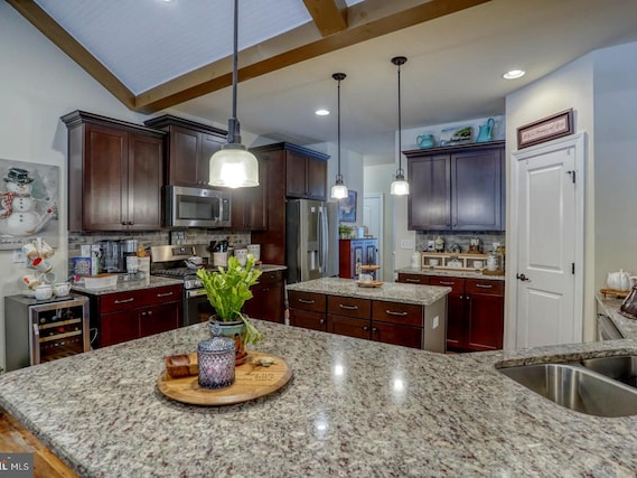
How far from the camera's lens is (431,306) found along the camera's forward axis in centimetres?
267

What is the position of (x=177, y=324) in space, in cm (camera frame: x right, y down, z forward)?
(-132, 79, 351)

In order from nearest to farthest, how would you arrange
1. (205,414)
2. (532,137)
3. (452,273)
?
(205,414) < (532,137) < (452,273)

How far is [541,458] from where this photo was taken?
783 mm

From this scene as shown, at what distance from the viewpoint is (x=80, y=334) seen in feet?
9.39

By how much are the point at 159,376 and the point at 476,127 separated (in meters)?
4.53

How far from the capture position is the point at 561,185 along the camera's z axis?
123 inches

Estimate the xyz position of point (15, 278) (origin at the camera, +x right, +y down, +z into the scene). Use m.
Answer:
(-2.47, 0.32, 3.05)

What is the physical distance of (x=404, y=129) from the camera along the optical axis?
5.05 metres

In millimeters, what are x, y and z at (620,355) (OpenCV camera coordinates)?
(1179, 454, 1482)

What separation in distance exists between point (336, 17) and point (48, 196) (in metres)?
2.78

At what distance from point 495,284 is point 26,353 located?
409 centimetres

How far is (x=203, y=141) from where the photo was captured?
4.14m

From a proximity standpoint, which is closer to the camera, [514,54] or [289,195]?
[514,54]

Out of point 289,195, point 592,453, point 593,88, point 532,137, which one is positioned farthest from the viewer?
point 289,195

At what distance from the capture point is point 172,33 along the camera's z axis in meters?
2.95

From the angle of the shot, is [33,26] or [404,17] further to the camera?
[33,26]

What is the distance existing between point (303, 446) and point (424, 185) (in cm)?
415

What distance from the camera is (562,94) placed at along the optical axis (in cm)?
312

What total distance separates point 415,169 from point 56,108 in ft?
12.4

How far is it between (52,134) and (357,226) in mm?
4727

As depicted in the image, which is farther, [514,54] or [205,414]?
[514,54]

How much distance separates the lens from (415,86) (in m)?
3.53
